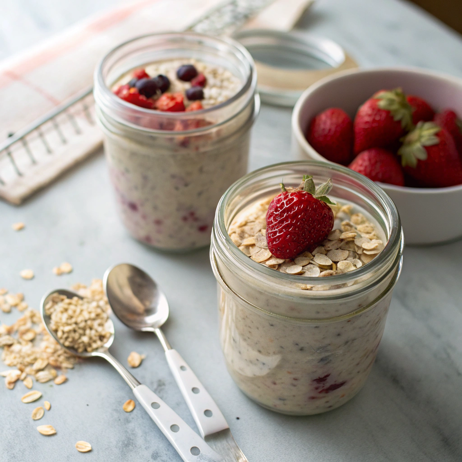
The glass mason jar at column 297, row 320 is how far from the whole strawberry at column 298, row 218? Give it in centimetres.
4.1 cm
Estimate depth: the glass mason jar at column 297, row 320. Give it in centimetres.
31.8 cm
Distance of the whole strawberry at column 298, row 218 from the lens? Give it in centimetres.
32.3 cm
What depth does the camera see pixel column 120, row 197 at? Give it in centimetres.
43.2 cm
What's the straight distance from pixel column 316, row 96 over to pixel column 225, row 67? Give it in centimetres.
5.9 cm
What's the length of the vector from the glass jar rim at column 304, row 279 to the spoon bowl at column 54, row 334? Give it in centimetres.
14.2 cm
